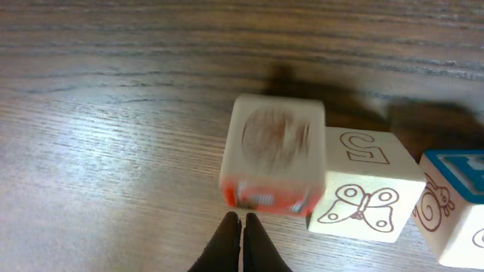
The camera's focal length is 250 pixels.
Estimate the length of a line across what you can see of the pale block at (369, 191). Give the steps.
Real span ≈ 4.0 cm
Opposite edges: (361, 238), (380, 132)
Apparent span = √((380 - 361)² + (238 - 132)²) = 108 px
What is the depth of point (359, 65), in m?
0.087
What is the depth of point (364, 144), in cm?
8.7
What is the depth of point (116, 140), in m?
0.120
